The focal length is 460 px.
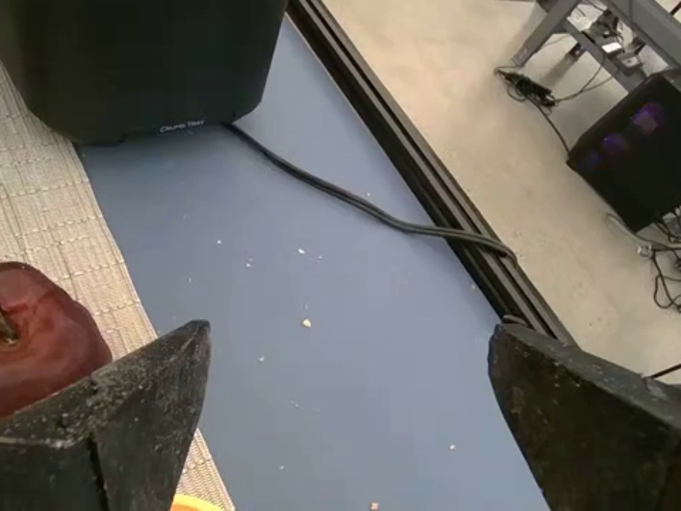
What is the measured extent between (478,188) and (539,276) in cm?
39.2

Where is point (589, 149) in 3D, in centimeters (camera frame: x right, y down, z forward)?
(107.2, -45.8, 206.7)

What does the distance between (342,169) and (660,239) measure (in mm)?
2252

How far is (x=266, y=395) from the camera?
0.746 feet

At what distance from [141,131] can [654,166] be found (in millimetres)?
2148

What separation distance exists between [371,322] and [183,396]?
0.649 feet

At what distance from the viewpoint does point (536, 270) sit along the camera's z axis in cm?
168.6

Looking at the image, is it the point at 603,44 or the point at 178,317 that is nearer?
the point at 178,317

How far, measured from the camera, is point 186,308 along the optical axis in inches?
9.15

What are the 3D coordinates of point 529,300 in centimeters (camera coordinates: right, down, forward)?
(12.5, 3.0, 31.4)

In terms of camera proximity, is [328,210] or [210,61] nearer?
[210,61]

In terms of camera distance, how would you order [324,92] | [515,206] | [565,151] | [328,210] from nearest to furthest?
[328,210]
[324,92]
[515,206]
[565,151]

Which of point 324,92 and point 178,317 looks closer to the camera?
point 178,317

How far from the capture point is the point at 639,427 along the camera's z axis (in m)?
0.066

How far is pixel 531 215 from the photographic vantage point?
1832mm

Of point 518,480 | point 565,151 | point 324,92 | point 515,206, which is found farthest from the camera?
point 565,151

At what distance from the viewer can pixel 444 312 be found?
30.2 cm

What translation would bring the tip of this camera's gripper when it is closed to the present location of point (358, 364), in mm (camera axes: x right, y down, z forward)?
(9, 42, 149)

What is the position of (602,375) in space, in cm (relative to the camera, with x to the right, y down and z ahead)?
(4.2, 1.9, 7.7)

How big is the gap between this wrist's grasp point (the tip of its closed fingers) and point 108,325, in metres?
0.150

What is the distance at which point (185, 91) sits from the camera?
24.3cm

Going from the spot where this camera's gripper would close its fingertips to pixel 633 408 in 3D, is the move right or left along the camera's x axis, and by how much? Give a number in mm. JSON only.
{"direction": "right", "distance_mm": 40}

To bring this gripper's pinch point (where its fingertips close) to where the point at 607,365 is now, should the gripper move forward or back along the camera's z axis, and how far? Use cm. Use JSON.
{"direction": "back", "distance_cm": 2.7}

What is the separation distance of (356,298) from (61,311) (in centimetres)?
16.9

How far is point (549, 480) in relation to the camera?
0.085 m

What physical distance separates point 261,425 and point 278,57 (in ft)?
0.965

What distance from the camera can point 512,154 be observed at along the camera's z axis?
2001mm
